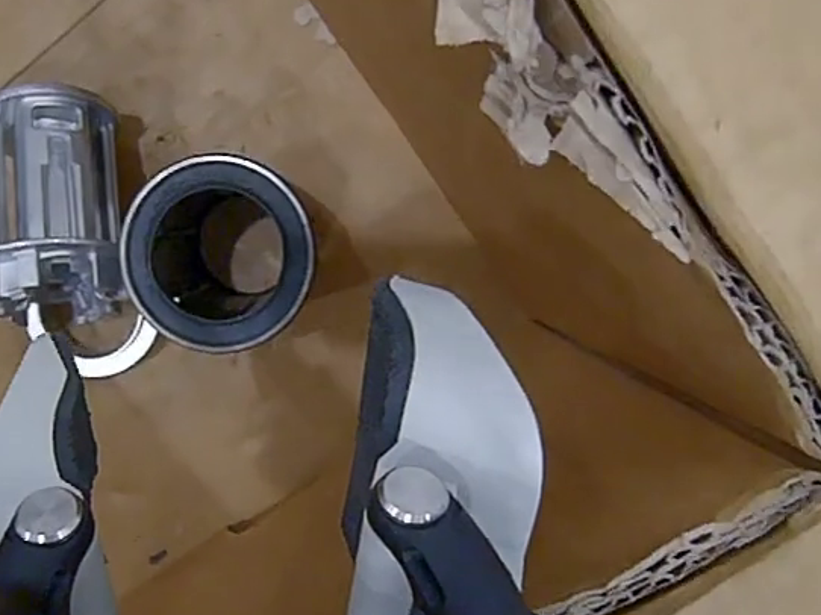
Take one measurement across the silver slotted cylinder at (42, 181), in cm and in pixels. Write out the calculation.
Physical span ≈ 6.7 cm
Endpoints: (42, 84), (42, 306)
Span in pixels = 306 - 84 = 222 px
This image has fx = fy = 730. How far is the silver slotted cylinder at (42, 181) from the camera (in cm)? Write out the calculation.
Distance from the camera = focal length × physical span / span in pixels = 730 × 6.7 / 222 = 22.0 cm
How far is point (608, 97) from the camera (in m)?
0.102
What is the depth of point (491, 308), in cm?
25.9
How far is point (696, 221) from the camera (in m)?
0.103
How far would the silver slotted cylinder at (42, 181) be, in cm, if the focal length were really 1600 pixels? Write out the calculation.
Distance from the camera = focal length × physical span / span in pixels = 1600 × 6.7 / 222 = 48.3 cm
